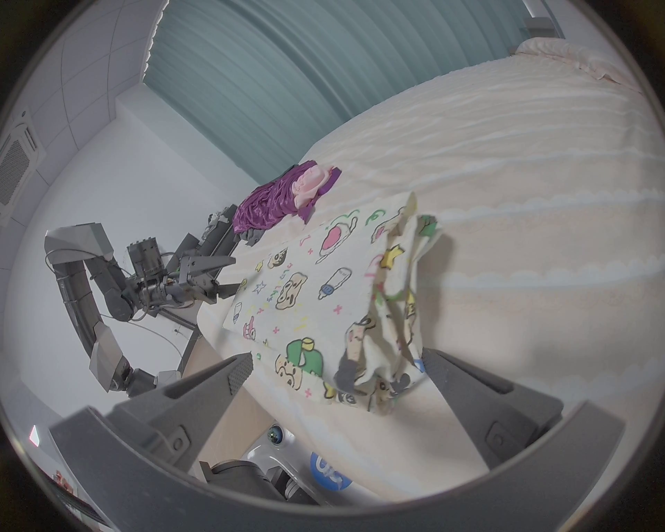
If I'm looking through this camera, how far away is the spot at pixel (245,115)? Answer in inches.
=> 56.0 in
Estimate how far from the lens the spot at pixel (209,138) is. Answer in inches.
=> 66.7 in
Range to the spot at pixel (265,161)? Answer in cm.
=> 192.0 cm
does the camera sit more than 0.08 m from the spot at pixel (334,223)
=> yep
